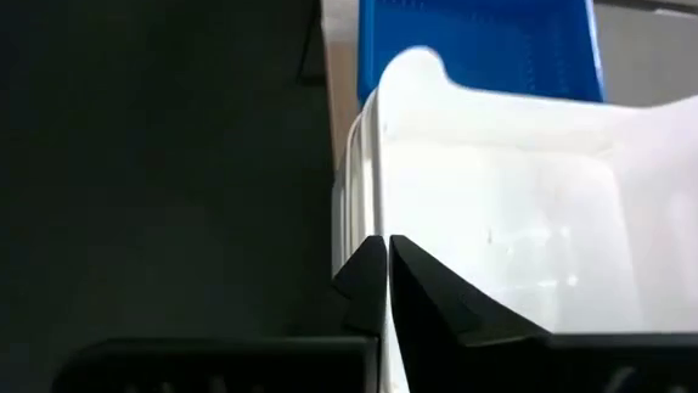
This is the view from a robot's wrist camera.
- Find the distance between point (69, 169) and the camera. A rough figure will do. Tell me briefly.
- 0.37 m from the camera.
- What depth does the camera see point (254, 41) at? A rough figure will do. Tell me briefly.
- I'd say 0.44 m.
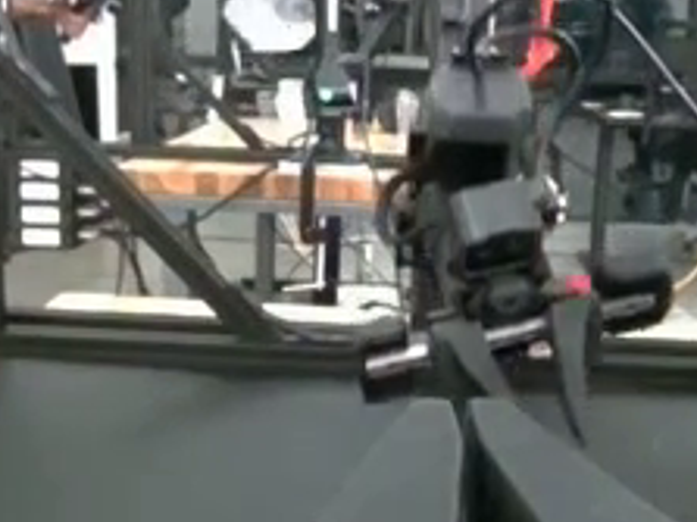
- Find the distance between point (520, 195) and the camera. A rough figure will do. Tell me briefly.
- 0.57 m from the camera.
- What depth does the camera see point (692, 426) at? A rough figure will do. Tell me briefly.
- I'd say 0.68 m.
